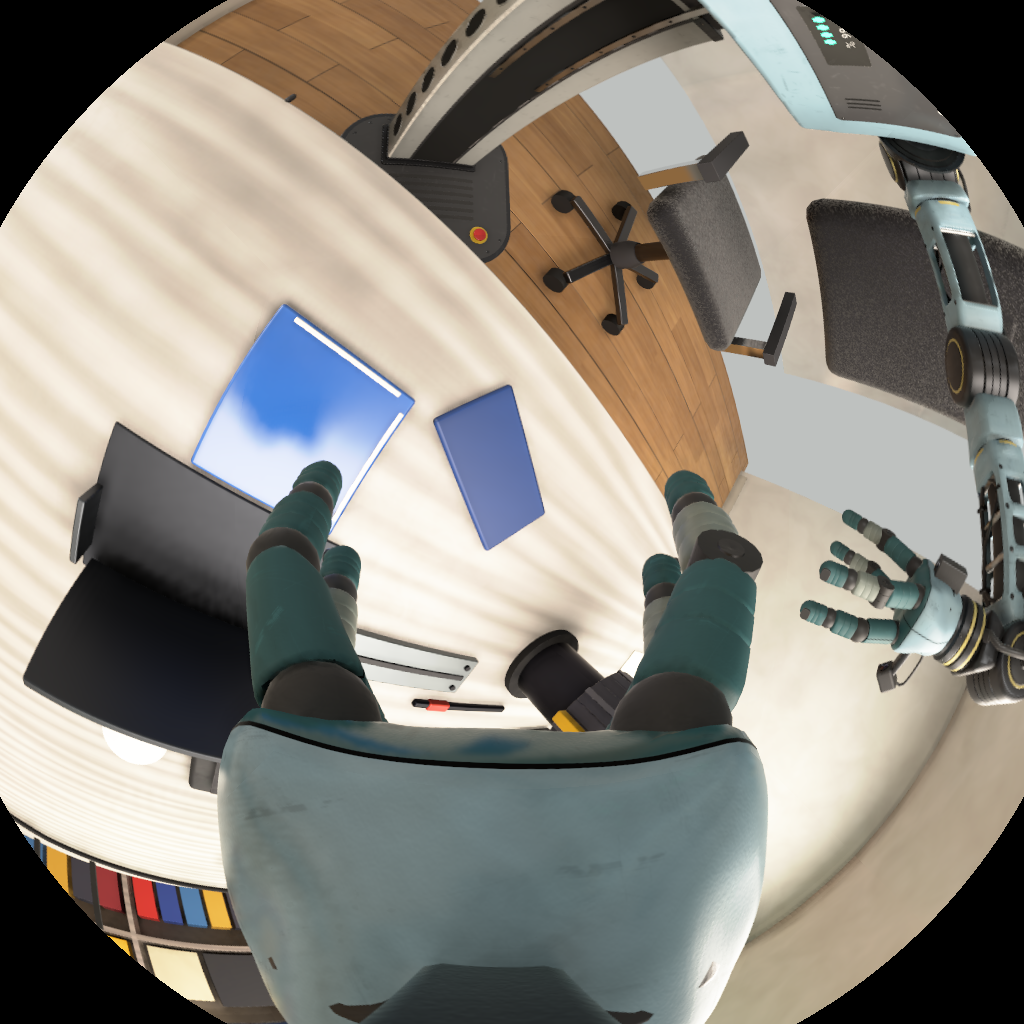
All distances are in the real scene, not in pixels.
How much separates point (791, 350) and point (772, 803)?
3.814m

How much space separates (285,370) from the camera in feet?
0.636

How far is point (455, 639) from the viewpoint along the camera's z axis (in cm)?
39.5

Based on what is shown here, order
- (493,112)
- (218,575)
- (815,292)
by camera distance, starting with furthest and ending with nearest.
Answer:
(815,292)
(493,112)
(218,575)

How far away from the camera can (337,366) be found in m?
0.214

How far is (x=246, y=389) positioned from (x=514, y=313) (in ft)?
0.745

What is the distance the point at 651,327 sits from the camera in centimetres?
142.0

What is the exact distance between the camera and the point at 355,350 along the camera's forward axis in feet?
0.734

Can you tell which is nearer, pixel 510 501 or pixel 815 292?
pixel 510 501

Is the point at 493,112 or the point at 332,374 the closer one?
the point at 332,374

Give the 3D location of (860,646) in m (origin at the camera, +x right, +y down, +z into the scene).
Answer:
(2.434, 0.939, 1.471)

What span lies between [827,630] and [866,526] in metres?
2.561

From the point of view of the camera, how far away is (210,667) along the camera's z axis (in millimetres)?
176

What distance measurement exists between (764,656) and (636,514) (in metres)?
2.435

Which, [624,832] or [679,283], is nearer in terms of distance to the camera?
[624,832]

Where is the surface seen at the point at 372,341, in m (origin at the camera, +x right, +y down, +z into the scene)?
(-0.104, -0.127, 0.228)

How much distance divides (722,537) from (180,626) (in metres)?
0.339

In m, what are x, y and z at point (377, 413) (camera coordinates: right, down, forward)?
(-0.101, -0.074, 0.245)

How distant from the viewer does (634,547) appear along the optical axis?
0.538m

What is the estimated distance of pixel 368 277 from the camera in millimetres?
204

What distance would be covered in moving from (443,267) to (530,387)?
0.138m

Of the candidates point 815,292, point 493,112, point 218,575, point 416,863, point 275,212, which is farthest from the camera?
point 815,292

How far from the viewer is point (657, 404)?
164.4 centimetres
